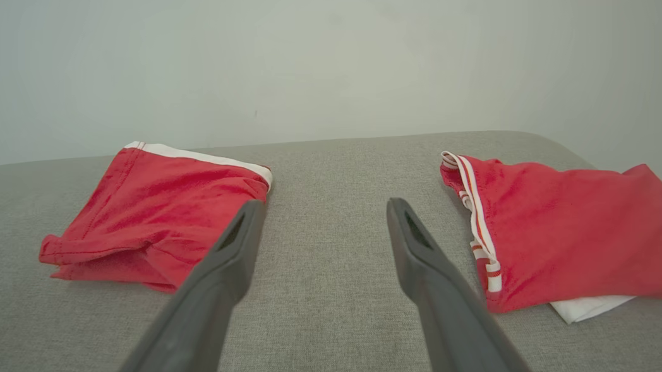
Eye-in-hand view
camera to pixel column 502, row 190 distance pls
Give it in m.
Looks like 0.277 meters.
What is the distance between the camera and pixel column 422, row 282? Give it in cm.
Roughly 7.7 centimeters from the viewpoint.
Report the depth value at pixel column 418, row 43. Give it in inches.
Somewhere near 22.4 inches.
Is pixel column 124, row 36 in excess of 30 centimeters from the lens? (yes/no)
Yes.
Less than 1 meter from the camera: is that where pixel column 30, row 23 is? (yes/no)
Yes.
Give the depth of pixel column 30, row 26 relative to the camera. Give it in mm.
557 millimeters or so.
